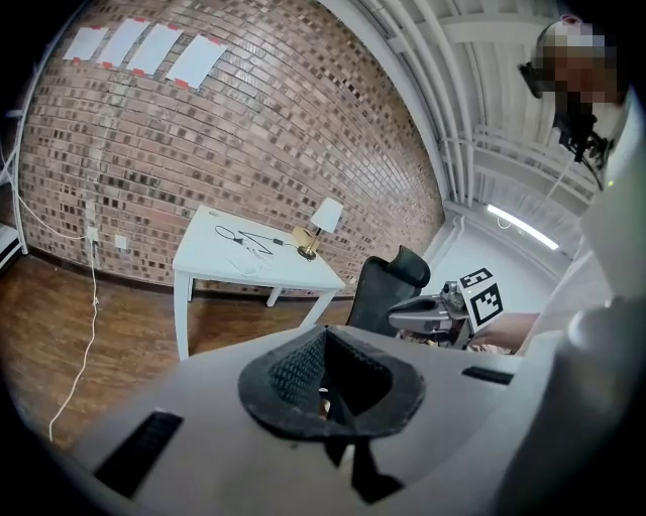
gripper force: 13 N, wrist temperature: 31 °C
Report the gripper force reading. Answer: 13 N
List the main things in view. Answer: There is a small desk with a lamp and cables, a black chair, a gripper with black-and-white markers, a dark open container, and sheets of paper on the wall.
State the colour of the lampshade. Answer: white
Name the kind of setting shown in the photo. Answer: an indoor room with a brick wall
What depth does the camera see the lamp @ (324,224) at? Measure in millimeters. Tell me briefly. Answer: Somewhere near 859 mm.
